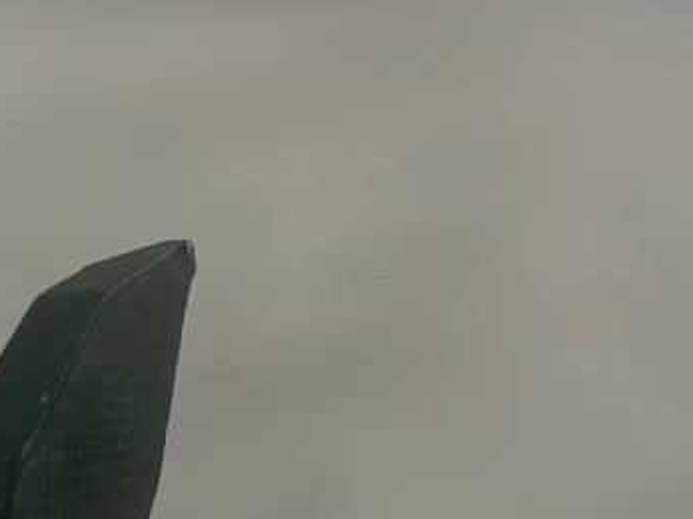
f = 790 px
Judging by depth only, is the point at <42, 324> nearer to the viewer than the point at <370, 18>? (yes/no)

yes

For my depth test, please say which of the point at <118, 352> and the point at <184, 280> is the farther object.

the point at <184, 280>

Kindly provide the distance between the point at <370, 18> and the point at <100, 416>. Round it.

15 centimeters

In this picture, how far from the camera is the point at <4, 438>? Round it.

6 centimeters

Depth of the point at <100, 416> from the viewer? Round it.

7 centimeters

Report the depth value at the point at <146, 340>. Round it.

9 centimeters

